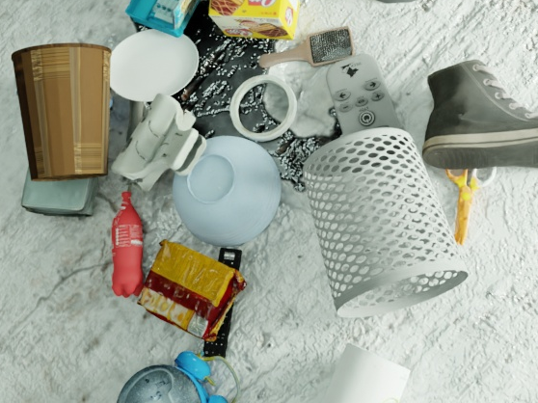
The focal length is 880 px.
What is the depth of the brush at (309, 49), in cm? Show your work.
Opposite edges: (258, 64), (352, 41)
True span across the line of sight ≈ 13.3 cm
Apparent span = √((352 − 258)² + (64 − 41)²) = 97 px
Depth = focal length × true span ÷ apparent span = 880 × 13.3 ÷ 97 = 120.7 cm
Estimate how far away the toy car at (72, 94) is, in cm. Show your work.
Opposite edges: (18, 93), (110, 95)
True span across the line of sight ≈ 13.3 cm
Apparent span = √((110 − 18)² + (95 − 93)²) = 92 px
Depth = focal length × true span ÷ apparent span = 880 × 13.3 ÷ 92 = 127.2 cm
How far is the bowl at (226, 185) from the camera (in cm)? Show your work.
Opposite edges: (226, 136), (226, 247)
True span across the line of sight ≈ 14.6 cm
Apparent span = 247 − 136 = 111 px
Depth = focal length × true span ÷ apparent span = 880 × 14.6 ÷ 111 = 115.7 cm
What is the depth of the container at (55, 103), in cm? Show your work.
Opposite edges: (61, 43), (61, 180)
True span across the line of sight ≈ 18.3 cm
Apparent span = 180 − 43 = 137 px
Depth = focal length × true span ÷ apparent span = 880 × 18.3 ÷ 137 = 117.5 cm
